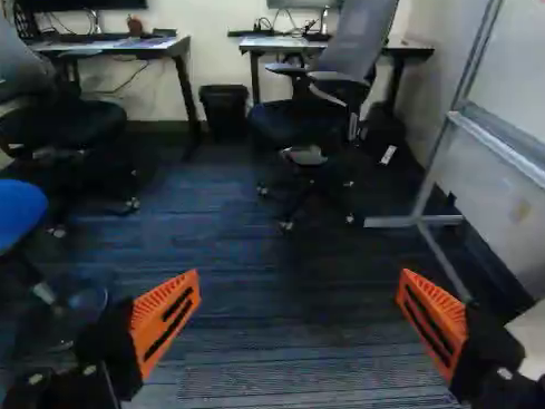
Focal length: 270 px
<question>Please report the distance between the lens and pixel x=435, y=67. Measure in meters. No need to be exact.</question>
<answer>The z-distance from the camera to pixel x=435, y=67 is 1.7m.</answer>
<question>Please report the distance between the lens and the bin at x=223, y=109. Measure in meters. No need to be exact.</question>
<answer>The z-distance from the camera to the bin at x=223, y=109 is 2.3m.</answer>
<question>Please report the distance between the lens and pixel x=196, y=109. Measure in meters. No need to be exact.</question>
<answer>The z-distance from the camera to pixel x=196, y=109 is 2.5m.</answer>
<question>Please report the distance between the lens and pixel x=56, y=273. Measure in meters. No need to be exact.</question>
<answer>The z-distance from the camera to pixel x=56, y=273 is 1.3m.</answer>
<question>Please report the distance between the lens and pixel x=20, y=136. Measure in meters. No need to be exact.</question>
<answer>The z-distance from the camera to pixel x=20, y=136 is 1.3m.</answer>
<question>Please report the distance between the lens and pixel x=407, y=381. Measure in meters. No need to be exact.</question>
<answer>The z-distance from the camera to pixel x=407, y=381 is 0.9m.</answer>
<question>How much distance separates the camera from pixel x=523, y=254? Measure in meters. No need to be exact.</question>
<answer>In this image, the depth of pixel x=523, y=254 is roughly 1.0m.</answer>
<question>Less than 0.95m between the lens and pixel x=262, y=200? (Y/N)</question>
<answer>N</answer>
